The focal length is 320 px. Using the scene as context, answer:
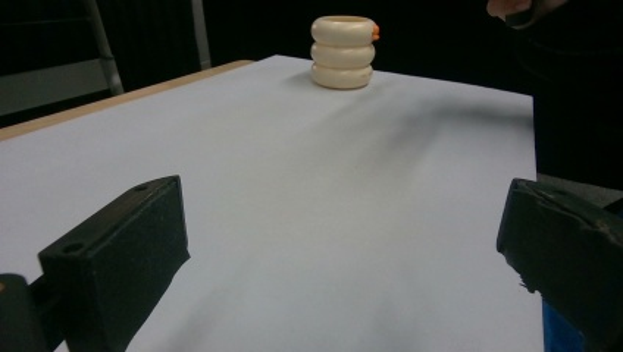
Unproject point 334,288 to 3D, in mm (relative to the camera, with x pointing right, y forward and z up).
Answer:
(14, 194, -68)

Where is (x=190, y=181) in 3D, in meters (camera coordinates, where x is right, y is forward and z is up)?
(-0.110, 0.288, -0.004)

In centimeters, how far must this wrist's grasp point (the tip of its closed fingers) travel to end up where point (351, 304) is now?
9.9

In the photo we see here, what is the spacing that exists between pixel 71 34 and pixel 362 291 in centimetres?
189.8

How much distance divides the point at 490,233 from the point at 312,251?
13.6 centimetres

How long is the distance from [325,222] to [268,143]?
14.2 centimetres

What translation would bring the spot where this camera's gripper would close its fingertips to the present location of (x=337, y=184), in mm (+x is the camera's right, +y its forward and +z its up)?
(14, 176, 0)

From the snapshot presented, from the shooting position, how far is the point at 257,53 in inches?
53.65

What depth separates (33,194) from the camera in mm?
265

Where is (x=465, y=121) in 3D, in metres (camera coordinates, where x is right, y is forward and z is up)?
(0.203, 0.420, 0.073)

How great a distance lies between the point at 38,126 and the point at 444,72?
1.038 metres

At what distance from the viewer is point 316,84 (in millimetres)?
537

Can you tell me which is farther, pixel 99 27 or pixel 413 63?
pixel 99 27

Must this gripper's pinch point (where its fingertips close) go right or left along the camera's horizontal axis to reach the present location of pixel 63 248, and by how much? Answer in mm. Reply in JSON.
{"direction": "left", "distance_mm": 55}

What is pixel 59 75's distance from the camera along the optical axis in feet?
4.978

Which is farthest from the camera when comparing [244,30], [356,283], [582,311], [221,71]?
[244,30]

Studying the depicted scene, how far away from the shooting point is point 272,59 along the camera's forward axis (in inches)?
27.03

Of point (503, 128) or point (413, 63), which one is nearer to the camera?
point (503, 128)

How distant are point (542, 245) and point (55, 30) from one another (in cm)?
196.1

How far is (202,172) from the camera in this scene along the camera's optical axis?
300mm

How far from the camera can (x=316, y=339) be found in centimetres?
16.7

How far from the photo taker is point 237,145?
13.67 inches

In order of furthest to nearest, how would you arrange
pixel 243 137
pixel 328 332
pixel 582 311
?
pixel 243 137, pixel 328 332, pixel 582 311

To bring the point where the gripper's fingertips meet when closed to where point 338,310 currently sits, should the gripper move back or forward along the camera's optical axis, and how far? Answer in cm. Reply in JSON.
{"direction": "forward", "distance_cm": 6.8}

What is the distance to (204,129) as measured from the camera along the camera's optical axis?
14.91 inches

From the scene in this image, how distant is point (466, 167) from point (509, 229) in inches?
10.49
